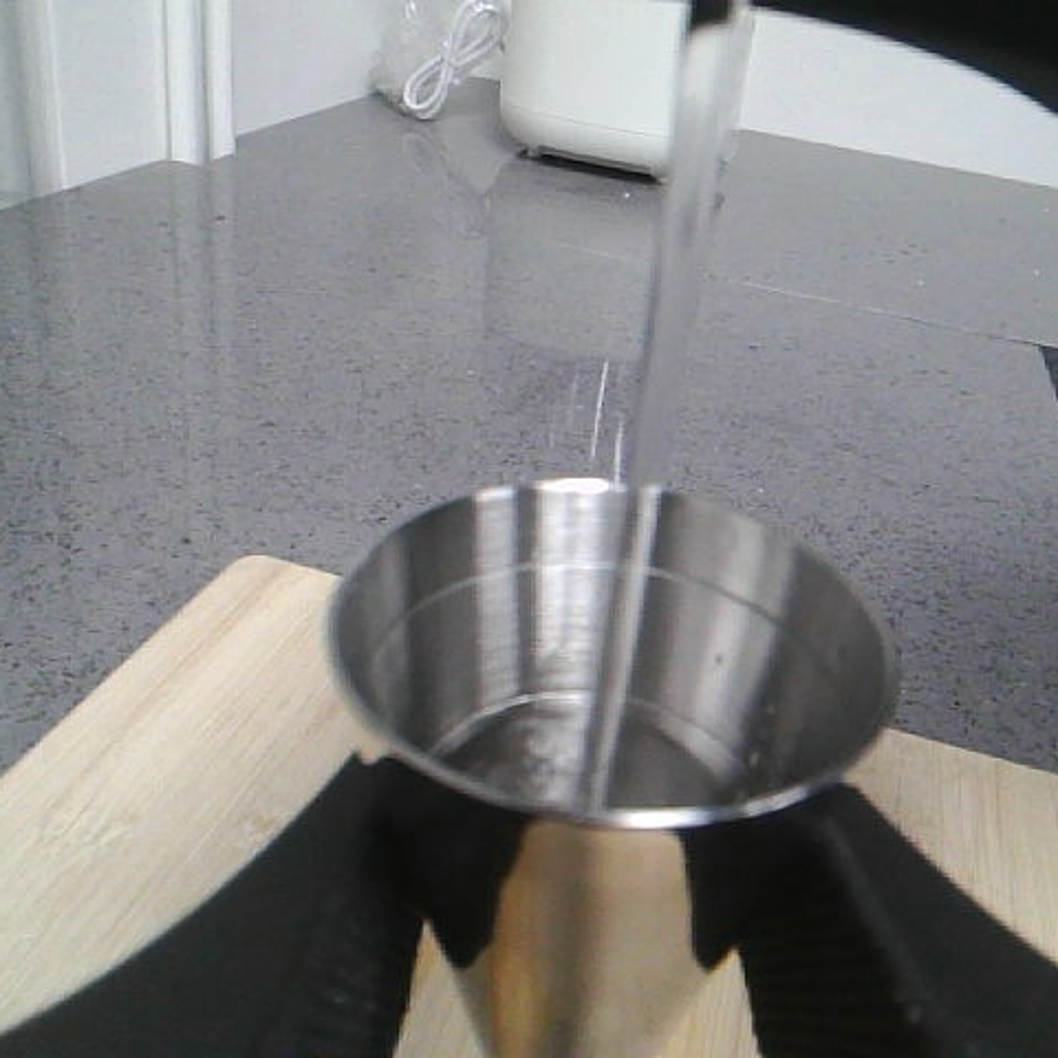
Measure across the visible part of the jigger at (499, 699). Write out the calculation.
Physical size: about 4.3 cm
Opposite edges: (341, 589), (764, 883)
Size in pixels = sqrt((764 - 341)^2 + (883 - 589)^2) = 515 px
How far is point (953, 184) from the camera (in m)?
1.20
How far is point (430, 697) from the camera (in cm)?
11.0
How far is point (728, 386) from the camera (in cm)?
59.1
